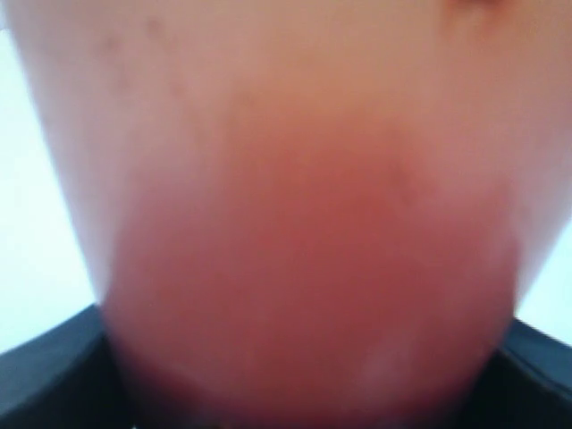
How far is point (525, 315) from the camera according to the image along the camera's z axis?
15.3 cm

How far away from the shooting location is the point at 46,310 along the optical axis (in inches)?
5.64

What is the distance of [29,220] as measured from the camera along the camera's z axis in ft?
0.578

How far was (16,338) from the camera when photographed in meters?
0.135

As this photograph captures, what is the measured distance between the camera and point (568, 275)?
6.62 inches

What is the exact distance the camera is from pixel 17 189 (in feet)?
0.627

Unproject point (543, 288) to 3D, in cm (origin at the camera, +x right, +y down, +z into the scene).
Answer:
(9.5, 3.4, 16.2)

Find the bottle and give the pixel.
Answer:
(295, 223)

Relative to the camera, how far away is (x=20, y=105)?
248mm

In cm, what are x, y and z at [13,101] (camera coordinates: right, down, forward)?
(-15.3, -5.3, 25.1)

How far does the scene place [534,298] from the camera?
0.522 feet
